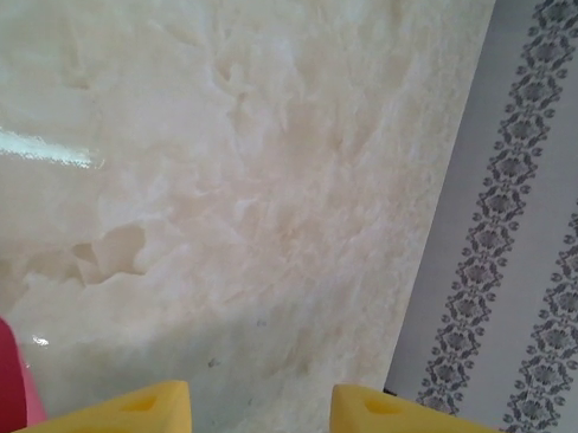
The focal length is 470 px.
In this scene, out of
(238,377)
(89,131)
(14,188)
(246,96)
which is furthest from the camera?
(238,377)

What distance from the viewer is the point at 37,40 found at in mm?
158

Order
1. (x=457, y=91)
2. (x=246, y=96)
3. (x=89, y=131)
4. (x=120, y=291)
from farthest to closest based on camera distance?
(x=457, y=91) > (x=246, y=96) > (x=120, y=291) > (x=89, y=131)

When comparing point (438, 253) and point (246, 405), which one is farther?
point (438, 253)

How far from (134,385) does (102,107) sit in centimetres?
15.0

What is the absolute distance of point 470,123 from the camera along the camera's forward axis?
78.2 centimetres

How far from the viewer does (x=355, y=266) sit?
1.607 feet

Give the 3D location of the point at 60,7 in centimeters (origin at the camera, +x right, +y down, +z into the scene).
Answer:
(-8.1, -7.5, 16.3)

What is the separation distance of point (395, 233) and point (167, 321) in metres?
0.376

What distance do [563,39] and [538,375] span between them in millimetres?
514

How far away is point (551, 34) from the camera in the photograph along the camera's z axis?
0.736 metres

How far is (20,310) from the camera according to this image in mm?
178

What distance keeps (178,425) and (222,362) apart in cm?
24.8

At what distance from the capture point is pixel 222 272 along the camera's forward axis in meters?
0.289

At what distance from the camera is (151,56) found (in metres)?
0.202

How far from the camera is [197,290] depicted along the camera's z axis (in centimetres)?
27.2

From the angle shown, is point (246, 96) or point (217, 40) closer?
point (217, 40)

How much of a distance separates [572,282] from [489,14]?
1.345ft

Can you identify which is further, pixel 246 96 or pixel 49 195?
pixel 246 96

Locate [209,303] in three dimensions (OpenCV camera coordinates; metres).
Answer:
(-0.050, 0.054, 0.286)

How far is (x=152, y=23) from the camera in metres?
0.198

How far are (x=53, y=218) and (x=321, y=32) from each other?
0.214 metres

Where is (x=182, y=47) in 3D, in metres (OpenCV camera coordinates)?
(-0.049, -0.078, 0.216)
